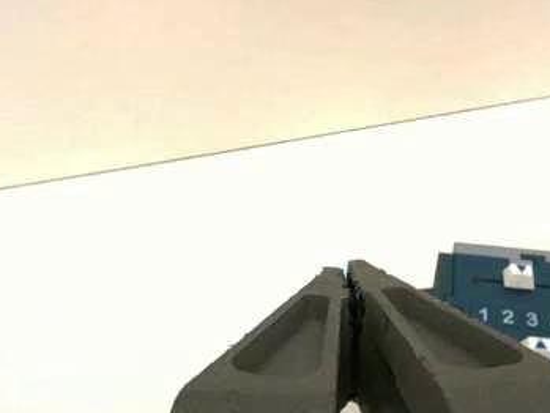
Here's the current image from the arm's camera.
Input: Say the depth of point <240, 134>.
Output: It's roughly 66.2 cm from the lens.
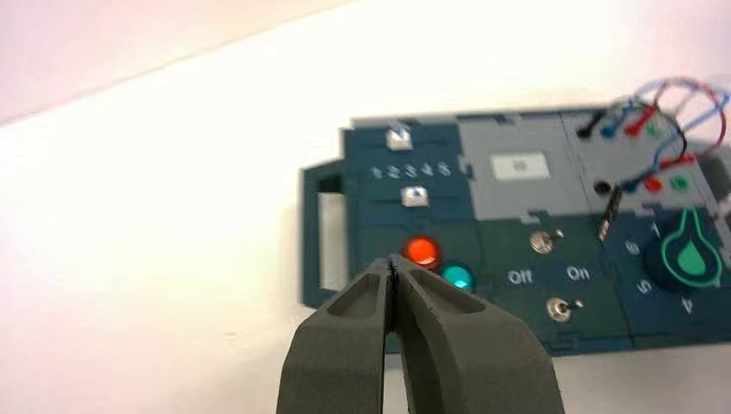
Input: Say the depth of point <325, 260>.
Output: It's roughly 34.0 cm from the lens.
